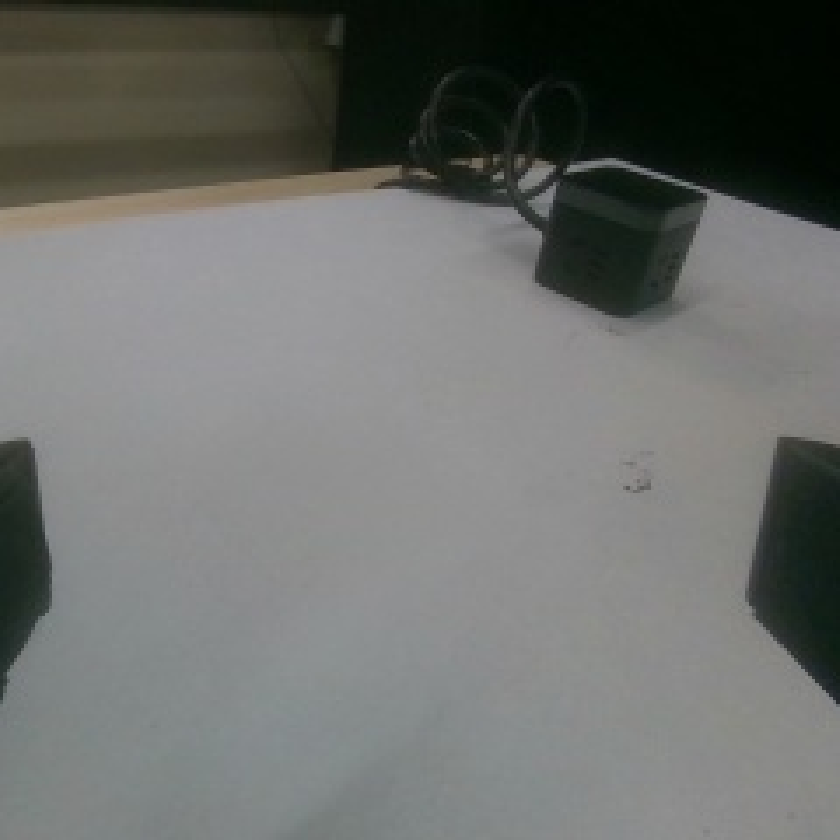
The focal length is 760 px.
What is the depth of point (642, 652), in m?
0.198
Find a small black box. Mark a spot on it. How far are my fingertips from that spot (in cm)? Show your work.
Where the fingertips would meet: pixel (386, 470), depth ~ 11.4 cm
Small black box: pixel (624, 218), depth ~ 36.4 cm
Forward = object depth - fingertip depth = 36.4 - 11.4 = 25.0 cm
Right of the fingertips ~ 13.6 cm
Down from the fingertips ~ -10.4 cm
Straight-line distance = sqrt(forward**2 + right**2 + down**2) = sqrt(25.0**2 + 13.6**2 + (-10.4)**2) = 30.3 cm
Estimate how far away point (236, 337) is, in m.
0.324
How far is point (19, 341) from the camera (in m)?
0.301
